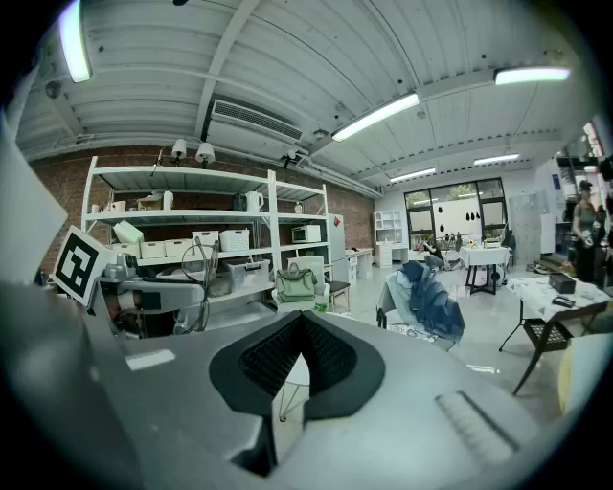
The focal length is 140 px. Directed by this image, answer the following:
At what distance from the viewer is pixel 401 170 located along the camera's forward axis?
325.3 cm

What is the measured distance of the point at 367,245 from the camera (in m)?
4.41

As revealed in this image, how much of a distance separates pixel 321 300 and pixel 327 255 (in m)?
0.99

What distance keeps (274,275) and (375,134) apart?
112.27 inches

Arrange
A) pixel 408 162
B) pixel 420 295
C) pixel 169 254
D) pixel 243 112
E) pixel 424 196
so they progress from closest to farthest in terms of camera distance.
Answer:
pixel 420 295 < pixel 169 254 < pixel 243 112 < pixel 408 162 < pixel 424 196

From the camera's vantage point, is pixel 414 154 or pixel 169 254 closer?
pixel 169 254

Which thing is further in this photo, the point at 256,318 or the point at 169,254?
the point at 256,318

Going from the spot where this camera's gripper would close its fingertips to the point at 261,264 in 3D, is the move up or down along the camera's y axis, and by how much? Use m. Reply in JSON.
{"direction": "down", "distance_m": 0.199}

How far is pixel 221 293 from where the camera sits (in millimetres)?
1285

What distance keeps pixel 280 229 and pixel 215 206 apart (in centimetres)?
105.4

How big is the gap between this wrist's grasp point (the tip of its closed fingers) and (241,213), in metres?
1.52

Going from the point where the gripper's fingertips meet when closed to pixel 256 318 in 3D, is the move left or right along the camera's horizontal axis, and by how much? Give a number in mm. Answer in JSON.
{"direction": "left", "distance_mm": 591}

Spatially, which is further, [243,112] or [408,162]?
[408,162]

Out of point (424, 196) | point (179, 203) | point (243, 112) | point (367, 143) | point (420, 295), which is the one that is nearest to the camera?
point (420, 295)

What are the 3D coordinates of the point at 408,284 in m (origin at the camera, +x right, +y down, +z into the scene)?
(0.734, 0.310, 0.874)

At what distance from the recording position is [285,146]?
6.571 ft

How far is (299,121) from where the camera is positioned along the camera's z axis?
1.81 metres

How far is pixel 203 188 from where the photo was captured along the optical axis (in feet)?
5.18

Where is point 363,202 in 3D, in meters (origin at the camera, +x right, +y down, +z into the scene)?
(1.928, -1.262, 4.470)

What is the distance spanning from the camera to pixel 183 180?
1223 mm

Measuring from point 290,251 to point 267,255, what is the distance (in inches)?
17.02

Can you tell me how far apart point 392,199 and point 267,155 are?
4.39 metres

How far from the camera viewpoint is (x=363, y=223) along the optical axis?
4338 millimetres

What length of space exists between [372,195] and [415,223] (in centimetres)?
176.6

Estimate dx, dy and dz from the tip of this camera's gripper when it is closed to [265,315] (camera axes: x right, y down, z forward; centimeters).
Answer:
(-48.4, 89.2, 158.4)

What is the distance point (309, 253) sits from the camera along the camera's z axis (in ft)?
7.75

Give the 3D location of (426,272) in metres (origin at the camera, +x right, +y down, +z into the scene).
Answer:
(0.800, 0.206, 0.775)
